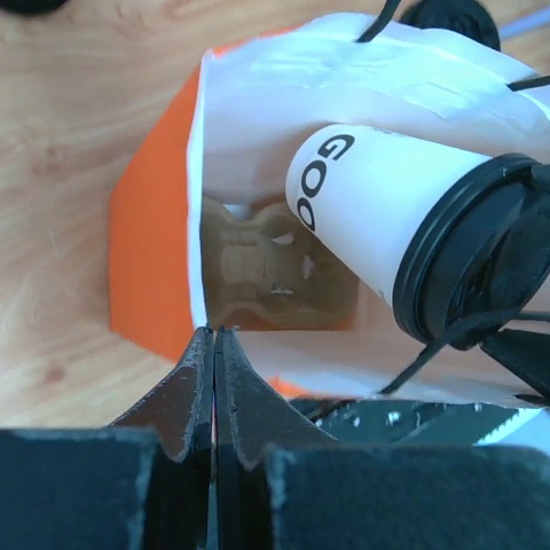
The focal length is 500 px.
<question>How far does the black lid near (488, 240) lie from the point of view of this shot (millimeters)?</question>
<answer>approximately 187 millimeters</answer>
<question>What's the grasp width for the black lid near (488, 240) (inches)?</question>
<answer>approximately 2.9 inches</answer>
